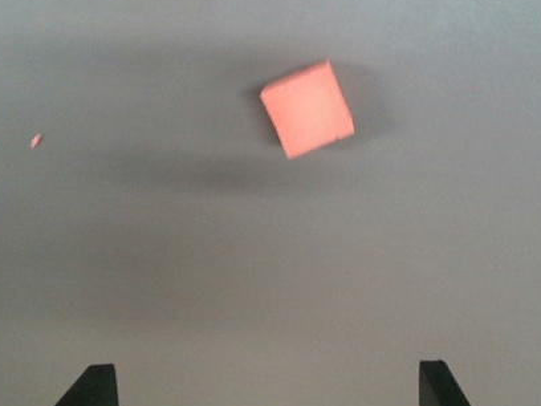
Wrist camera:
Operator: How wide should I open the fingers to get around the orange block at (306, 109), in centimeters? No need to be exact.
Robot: Approximately 6 cm
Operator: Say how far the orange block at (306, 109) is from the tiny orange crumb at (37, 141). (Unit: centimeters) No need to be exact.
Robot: Approximately 27 cm
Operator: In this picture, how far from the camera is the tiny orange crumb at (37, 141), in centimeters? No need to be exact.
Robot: Approximately 50 cm
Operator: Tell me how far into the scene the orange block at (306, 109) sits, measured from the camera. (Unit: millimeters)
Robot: Approximately 432 mm
